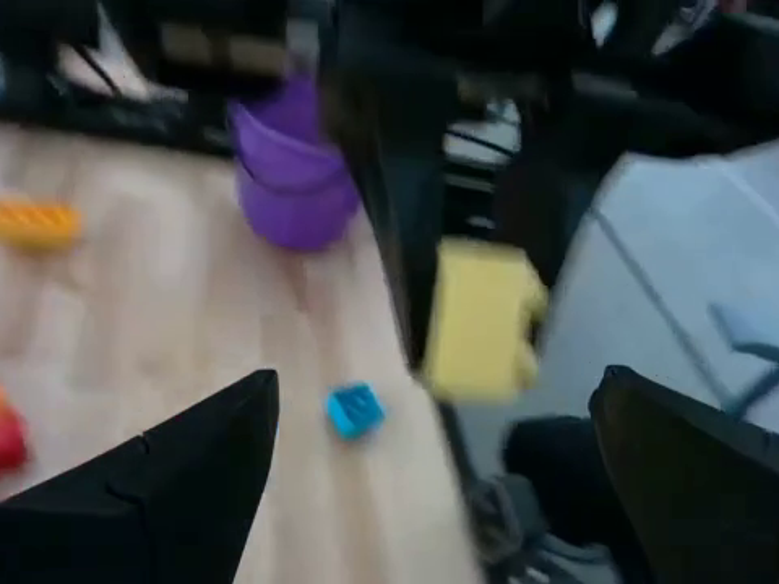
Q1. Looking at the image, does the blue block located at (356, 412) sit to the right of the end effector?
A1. No

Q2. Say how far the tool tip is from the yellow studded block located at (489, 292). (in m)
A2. About 0.030 m from the yellow studded block located at (489, 292).

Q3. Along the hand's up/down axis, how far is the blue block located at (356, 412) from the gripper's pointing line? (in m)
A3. Nudge it 0.157 m down.

